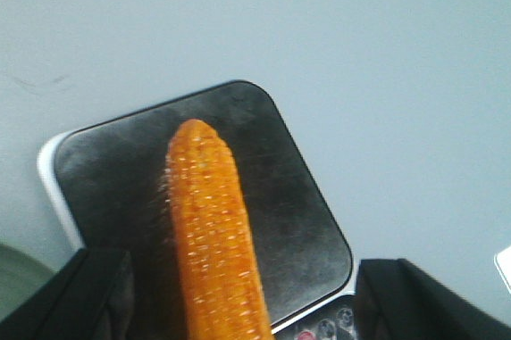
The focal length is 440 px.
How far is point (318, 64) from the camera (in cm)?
33.7
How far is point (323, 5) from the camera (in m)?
0.35
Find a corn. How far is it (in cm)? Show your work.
Position in the image: (230, 339)
Endpoints: (179, 263), (253, 254)
Apparent span = √((253 − 179)² + (263 − 254)²) = 75 px
True span ≈ 3.5 cm
Distance from the camera = focal length × true span ÷ apparent span = 440 × 3.5 ÷ 75 = 20.5 cm
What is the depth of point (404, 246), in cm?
31.3
